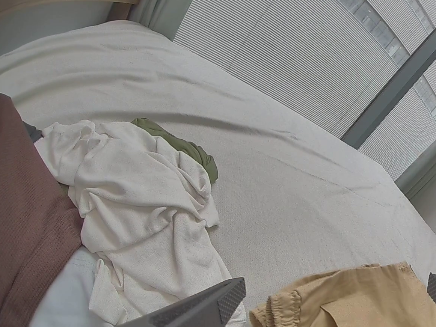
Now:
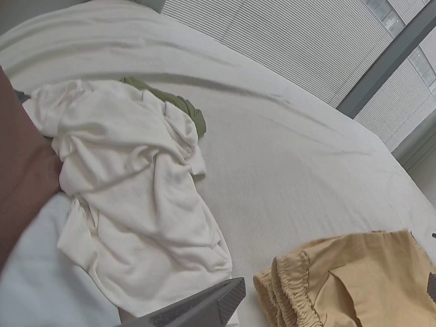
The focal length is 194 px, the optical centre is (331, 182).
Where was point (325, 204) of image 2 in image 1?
[330, 248]
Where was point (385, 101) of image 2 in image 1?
[389, 132]
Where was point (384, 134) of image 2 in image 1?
[389, 163]
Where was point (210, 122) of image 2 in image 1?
[222, 167]
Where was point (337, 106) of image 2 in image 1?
[343, 136]
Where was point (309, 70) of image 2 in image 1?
[315, 102]
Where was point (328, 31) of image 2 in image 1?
[333, 64]
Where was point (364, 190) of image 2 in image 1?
[368, 228]
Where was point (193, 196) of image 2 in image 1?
[210, 252]
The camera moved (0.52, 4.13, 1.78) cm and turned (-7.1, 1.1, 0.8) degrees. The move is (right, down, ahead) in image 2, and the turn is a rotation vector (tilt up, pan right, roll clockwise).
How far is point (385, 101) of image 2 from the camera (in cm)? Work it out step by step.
Same point in image 1: (389, 132)
Lens distortion: too large to triangulate
Estimated depth ~ 146.6 cm
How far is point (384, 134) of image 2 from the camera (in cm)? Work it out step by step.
Same point in image 1: (389, 163)
Lens distortion: small
With the camera's turn undone = (389, 163) rotated by (7.1, -1.1, -0.8) degrees = (386, 138)
Disparity in y = 138 - 134 = 4 px, too small to triangulate
Estimated depth ~ 172.7 cm
